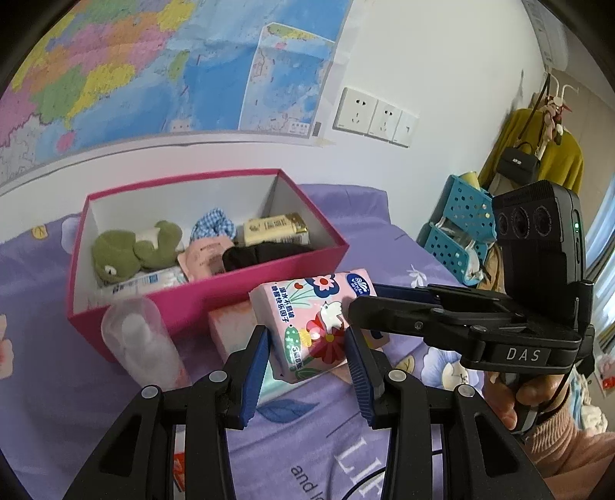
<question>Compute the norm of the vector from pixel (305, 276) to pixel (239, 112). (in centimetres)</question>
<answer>Roughly 26.6 centimetres.</answer>
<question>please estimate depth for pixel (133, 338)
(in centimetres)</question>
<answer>Roughly 10.9 centimetres.</answer>
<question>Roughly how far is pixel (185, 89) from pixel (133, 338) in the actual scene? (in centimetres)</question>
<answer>Roughly 31.2 centimetres.</answer>
